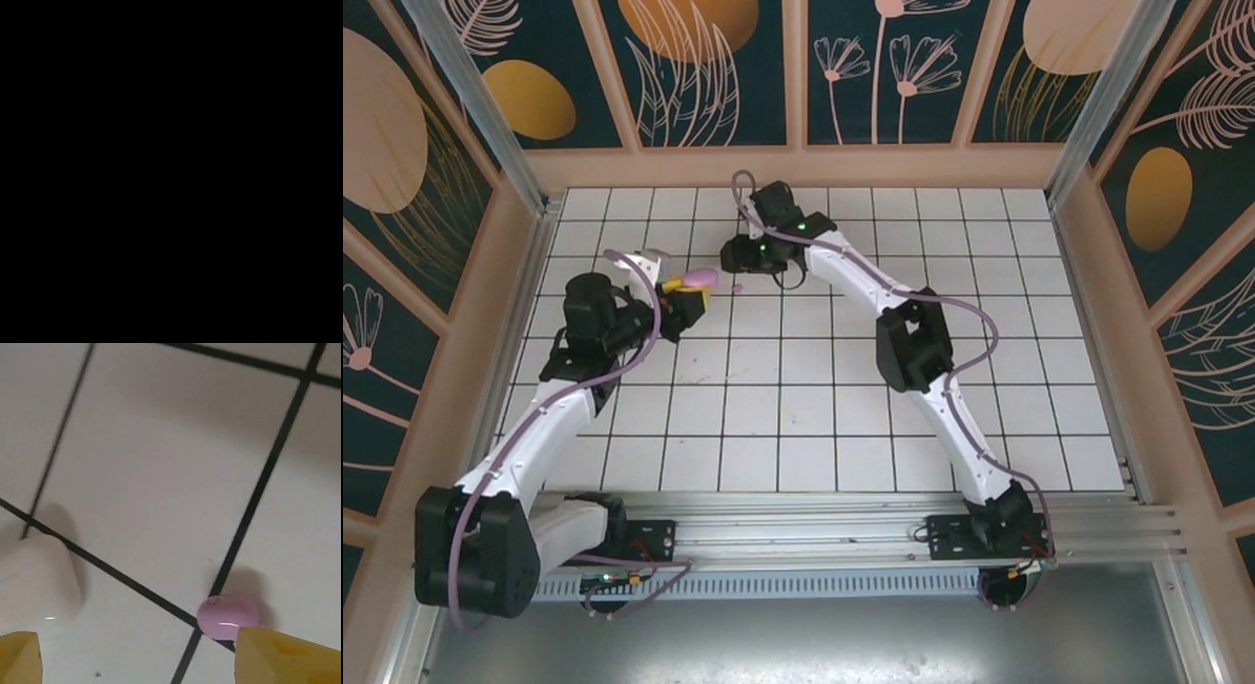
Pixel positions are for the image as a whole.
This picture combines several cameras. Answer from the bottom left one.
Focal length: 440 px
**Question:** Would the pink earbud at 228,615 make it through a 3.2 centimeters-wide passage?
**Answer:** yes

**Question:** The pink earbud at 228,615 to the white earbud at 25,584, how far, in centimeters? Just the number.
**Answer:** 8.9

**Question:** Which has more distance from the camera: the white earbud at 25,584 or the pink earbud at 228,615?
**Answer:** white earbud

